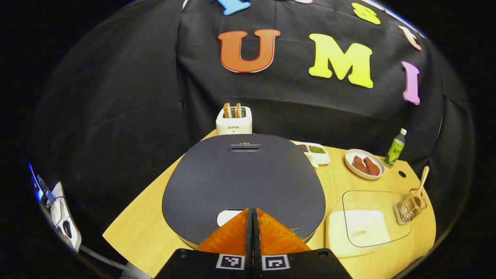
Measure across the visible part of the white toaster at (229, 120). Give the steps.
Actual size: about 12.4 cm
Edges: (215, 121), (252, 119)
Size in pixels = sqrt((252 - 215)^2 + (121 - 119)^2) = 37 px
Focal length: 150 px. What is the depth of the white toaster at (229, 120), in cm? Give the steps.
Depth = focal length * actual size / size in pixels = 150 * 12.4 / 37 = 50.3 cm
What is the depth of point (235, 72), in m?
0.620
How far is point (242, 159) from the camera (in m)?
0.229
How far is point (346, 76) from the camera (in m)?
0.513
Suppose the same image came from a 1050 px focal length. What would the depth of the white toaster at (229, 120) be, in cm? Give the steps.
Depth = focal length * actual size / size in pixels = 1050 * 12.4 / 37 = 351.9 cm
